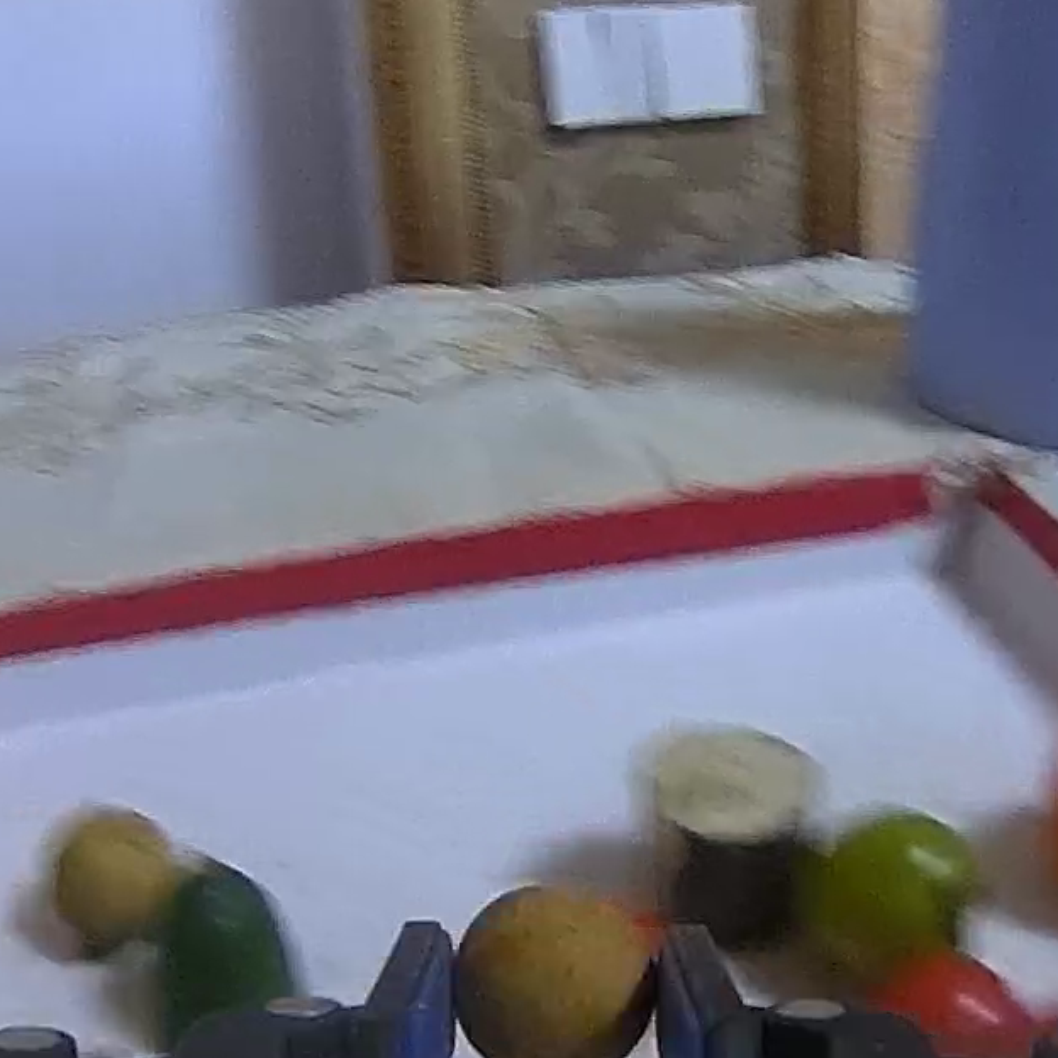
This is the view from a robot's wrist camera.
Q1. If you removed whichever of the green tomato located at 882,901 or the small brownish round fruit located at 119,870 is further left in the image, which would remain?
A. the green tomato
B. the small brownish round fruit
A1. A. the green tomato

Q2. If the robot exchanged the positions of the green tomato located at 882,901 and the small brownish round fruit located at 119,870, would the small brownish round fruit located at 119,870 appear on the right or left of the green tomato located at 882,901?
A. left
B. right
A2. B. right

